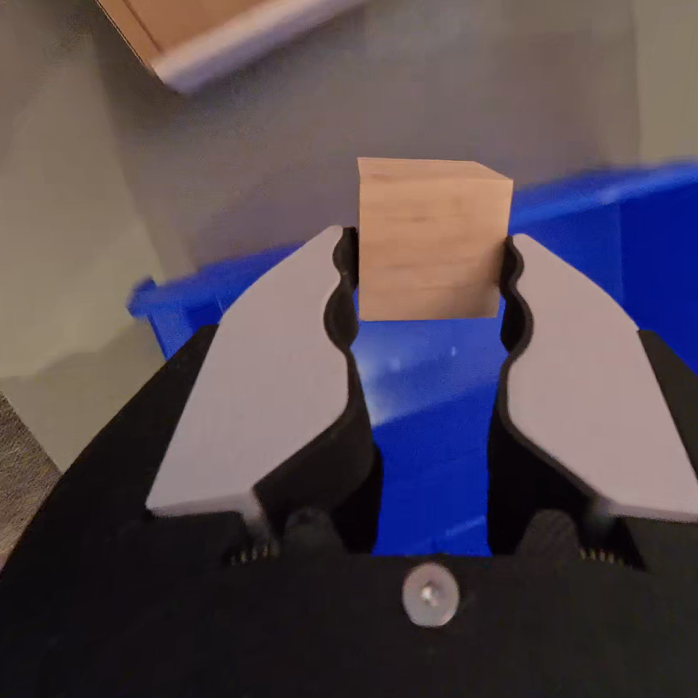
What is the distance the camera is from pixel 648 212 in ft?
0.845

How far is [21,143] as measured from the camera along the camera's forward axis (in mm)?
235

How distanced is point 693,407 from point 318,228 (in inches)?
8.87

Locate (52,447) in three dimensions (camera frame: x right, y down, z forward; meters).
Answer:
(-0.158, 0.048, 0.303)

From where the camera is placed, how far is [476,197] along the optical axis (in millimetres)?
106

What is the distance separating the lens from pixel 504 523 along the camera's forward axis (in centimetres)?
28.2

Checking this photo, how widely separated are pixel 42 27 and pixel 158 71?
93mm

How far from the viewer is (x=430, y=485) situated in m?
0.339

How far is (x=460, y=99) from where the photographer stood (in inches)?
9.56

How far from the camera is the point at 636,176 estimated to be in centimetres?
19.4

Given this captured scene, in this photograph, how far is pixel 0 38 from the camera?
216mm

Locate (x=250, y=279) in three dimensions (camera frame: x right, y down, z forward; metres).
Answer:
(-0.033, -0.027, 0.175)

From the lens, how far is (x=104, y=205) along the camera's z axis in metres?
0.251

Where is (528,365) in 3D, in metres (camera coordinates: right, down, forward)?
(0.032, 0.002, 0.080)
